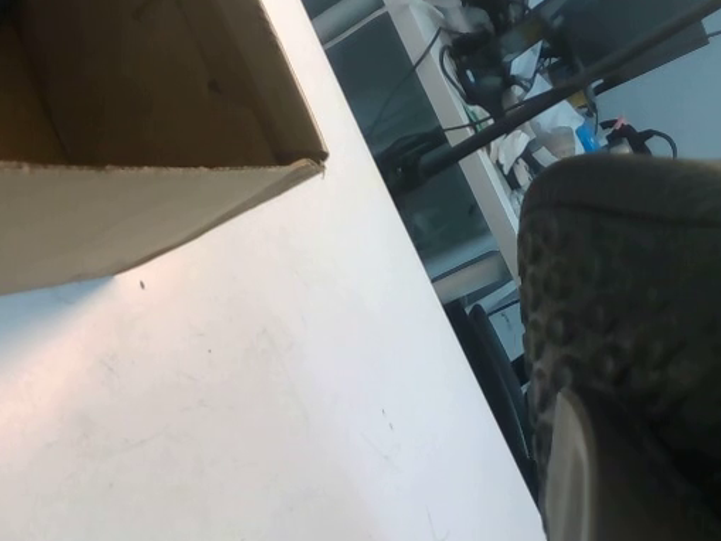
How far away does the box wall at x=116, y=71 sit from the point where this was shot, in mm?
Approximately 399 millimeters.
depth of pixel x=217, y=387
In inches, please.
17.6 inches from the camera.
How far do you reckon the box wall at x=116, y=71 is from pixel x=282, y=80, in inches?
Best guess: 3.4 inches.
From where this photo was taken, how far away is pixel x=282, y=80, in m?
It's roughly 0.366 meters from the lens.
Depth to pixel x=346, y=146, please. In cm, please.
I'd estimate 75.6 centimeters.
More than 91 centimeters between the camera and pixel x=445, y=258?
Yes.
